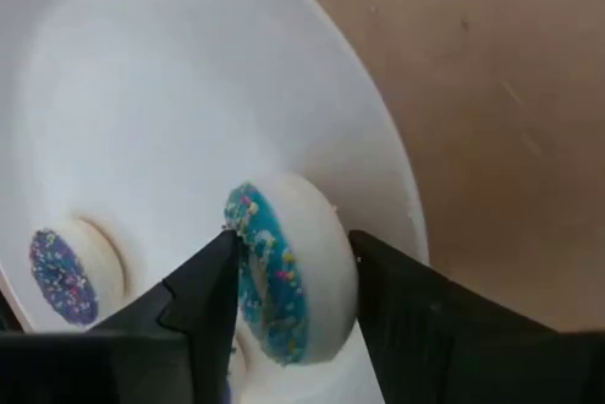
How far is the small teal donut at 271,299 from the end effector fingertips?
0.02 m
